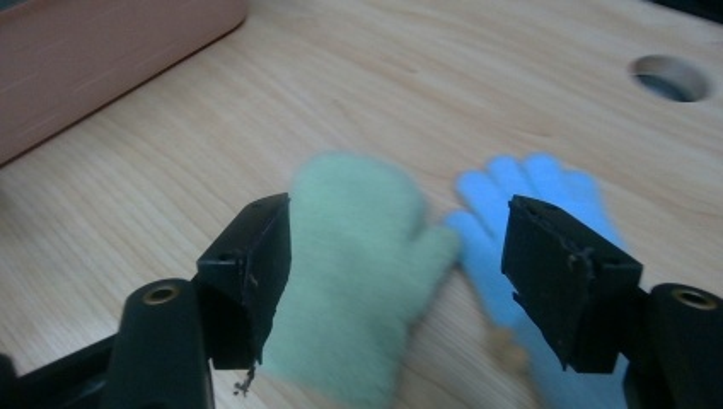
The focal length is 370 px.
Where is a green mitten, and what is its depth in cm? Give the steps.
Pixel: (372, 261)
Endpoints: (308, 386), (395, 170)
Size in the image = sqrt((395 - 308)**2 + (386 - 170)**2) = 233 px
Actual size ~ 10.2 cm
Depth = focal length * actual size / size in the image = 370 * 10.2 / 233 = 16.2 cm
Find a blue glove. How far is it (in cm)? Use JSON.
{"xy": [532, 178], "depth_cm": 19.9}
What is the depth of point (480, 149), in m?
0.22
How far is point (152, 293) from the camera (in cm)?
6.7
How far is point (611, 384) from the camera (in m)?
0.13
